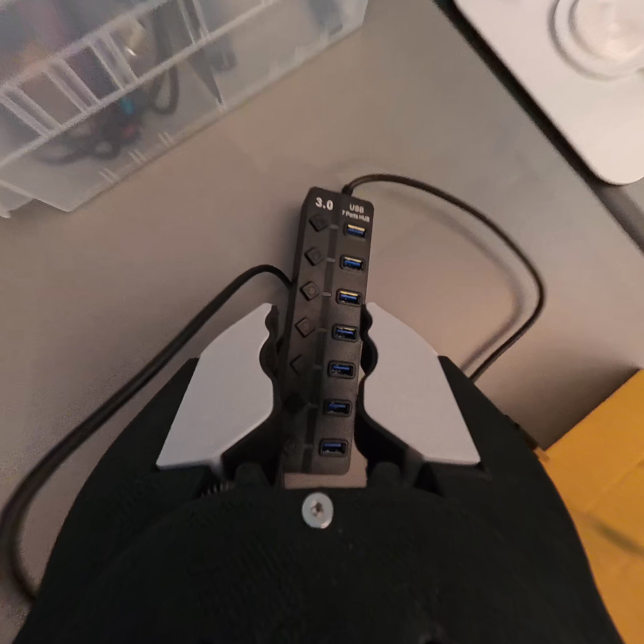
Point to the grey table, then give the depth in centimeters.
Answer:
[174, 226], 19.3 centimeters

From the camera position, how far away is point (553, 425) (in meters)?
0.197

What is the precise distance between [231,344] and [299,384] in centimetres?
6.6

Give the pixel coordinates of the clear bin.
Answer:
(104, 87)

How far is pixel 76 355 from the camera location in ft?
0.596

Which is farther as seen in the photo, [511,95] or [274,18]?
[511,95]

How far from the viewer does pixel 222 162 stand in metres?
0.199

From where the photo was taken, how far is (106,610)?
0.129ft

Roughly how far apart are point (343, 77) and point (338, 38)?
1.27 inches

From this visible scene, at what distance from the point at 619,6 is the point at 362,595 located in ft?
1.351

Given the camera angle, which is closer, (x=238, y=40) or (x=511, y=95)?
(x=238, y=40)

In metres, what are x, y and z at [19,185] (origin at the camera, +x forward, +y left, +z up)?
(0.153, 0.171, 0.077)

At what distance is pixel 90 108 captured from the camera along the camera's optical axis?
0.468 ft

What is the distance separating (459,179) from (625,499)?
216mm

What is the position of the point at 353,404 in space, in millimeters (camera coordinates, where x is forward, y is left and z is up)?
(159, -19, -48)

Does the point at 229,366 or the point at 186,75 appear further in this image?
the point at 186,75

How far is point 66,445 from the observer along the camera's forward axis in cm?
17.6

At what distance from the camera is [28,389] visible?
0.178m

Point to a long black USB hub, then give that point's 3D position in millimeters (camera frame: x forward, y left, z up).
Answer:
(334, 261), at (166, -8, 37)

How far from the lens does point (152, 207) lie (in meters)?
0.193

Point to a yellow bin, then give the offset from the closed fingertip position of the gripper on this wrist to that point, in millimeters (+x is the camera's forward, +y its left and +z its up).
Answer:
[592,487], offset (4, -151, -98)
